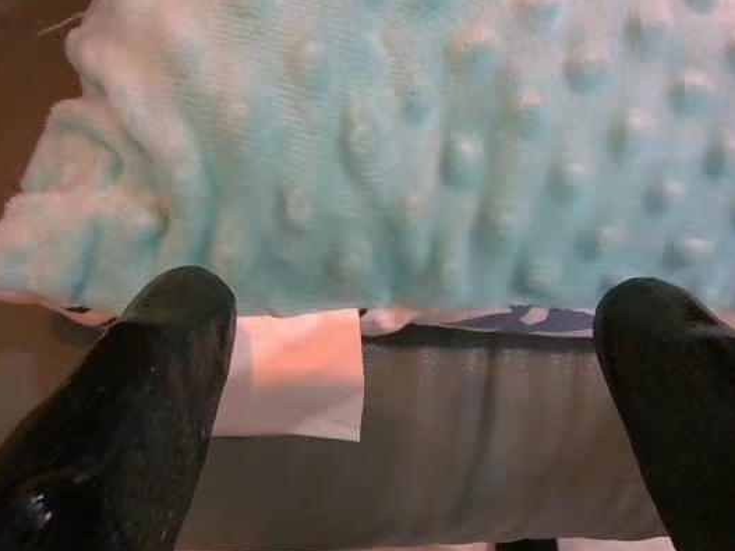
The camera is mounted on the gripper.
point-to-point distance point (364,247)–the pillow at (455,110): 36 mm.
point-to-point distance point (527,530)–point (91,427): 200 mm.
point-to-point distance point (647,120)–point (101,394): 123 mm.
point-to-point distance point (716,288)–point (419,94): 94 mm.
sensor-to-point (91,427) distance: 62 mm.
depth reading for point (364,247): 128 mm.
